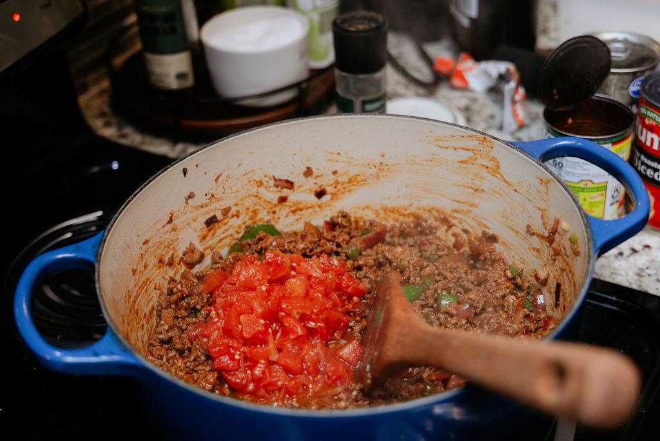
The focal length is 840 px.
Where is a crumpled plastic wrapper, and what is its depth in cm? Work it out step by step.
Location: (487, 82)
Edge pixels: (439, 56), (524, 107)
Size in the image = √((524 − 439)² + (107 − 56)²) = 99 px
Actual size ≈ 10.1 cm
Distance = focal length × actual size ÷ size in the image = 840 × 10.1 ÷ 99 = 85.7 cm
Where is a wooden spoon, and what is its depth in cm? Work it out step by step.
Location: (501, 363)
Edge pixels: (365, 330), (636, 397)
Size in the image = √((636 − 365)² + (397 − 330)²) = 279 px
Actual size ≈ 14.7 cm
Distance = focal length × actual size ÷ size in the image = 840 × 14.7 ÷ 279 = 44.3 cm
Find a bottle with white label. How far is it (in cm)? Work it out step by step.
Location: (360, 62)
Edge pixels: (360, 10), (360, 112)
Size in the image = 112 − 10 = 102 px
Actual size ≈ 9.3 cm
Distance = focal length × actual size ÷ size in the image = 840 × 9.3 ÷ 102 = 76.6 cm
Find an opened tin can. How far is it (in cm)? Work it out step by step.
Location: (586, 121)
Edge pixels: (570, 39), (604, 219)
Size in the image = √((604 − 570)² + (219 − 39)²) = 183 px
Actual size ≈ 15.3 cm
Distance = focal length × actual size ÷ size in the image = 840 × 15.3 ÷ 183 = 70.2 cm
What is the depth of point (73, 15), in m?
0.712
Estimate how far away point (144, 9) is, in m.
0.770
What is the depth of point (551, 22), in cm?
97.7
